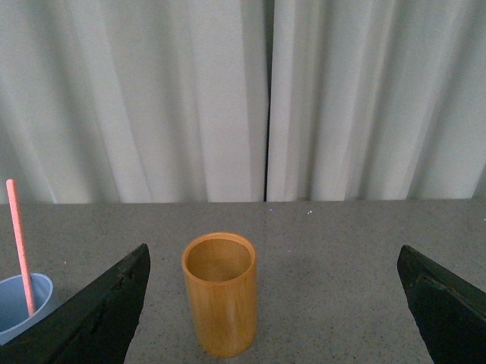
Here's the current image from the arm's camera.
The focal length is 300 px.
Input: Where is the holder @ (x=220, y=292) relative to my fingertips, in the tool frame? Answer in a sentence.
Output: You'd move 0.031m to the left, 0.173m down and 0.131m forward.
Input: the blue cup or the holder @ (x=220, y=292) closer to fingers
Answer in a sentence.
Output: The holder is the nearer one.
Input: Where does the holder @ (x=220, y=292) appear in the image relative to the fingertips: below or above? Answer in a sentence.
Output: In the image, the holder @ (x=220, y=292) is below the fingertips.
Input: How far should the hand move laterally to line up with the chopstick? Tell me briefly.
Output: Around 0.255m to the left.
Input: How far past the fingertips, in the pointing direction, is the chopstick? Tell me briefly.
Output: Close to 0.177m.
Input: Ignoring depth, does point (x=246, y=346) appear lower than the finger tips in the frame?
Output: Yes.
